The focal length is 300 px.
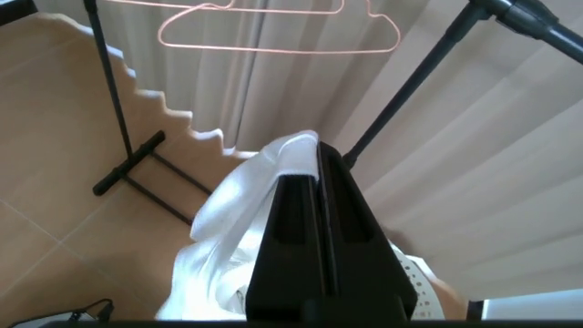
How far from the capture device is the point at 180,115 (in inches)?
60.80

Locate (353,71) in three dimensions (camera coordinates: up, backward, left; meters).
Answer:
(0.288, -0.925, -0.201)

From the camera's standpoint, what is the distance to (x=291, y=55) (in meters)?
0.993

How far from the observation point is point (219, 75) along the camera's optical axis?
120.3 centimetres

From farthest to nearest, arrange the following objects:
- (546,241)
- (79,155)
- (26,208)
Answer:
(79,155), (26,208), (546,241)

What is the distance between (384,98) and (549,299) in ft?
3.408

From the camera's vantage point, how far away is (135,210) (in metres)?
1.248

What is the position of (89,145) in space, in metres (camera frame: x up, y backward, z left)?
(0.083, -1.334, 0.909)

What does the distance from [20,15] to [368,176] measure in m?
1.970

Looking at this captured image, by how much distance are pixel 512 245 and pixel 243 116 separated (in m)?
1.134

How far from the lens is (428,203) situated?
43.83 inches

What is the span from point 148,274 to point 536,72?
4.483 ft

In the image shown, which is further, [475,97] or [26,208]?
[26,208]

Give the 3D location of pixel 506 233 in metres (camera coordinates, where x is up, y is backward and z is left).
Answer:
(-0.248, -1.037, -0.768)

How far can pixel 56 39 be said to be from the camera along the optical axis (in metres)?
1.571

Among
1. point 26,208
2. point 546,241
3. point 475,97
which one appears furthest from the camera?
point 26,208

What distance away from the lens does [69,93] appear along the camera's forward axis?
1.433 metres

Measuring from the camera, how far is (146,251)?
1.184 metres

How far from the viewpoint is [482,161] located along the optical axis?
881 millimetres

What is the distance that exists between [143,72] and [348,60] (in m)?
1.057

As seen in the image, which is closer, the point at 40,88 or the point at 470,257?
the point at 470,257

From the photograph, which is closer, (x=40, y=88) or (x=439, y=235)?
(x=439, y=235)

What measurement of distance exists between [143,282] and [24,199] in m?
0.579
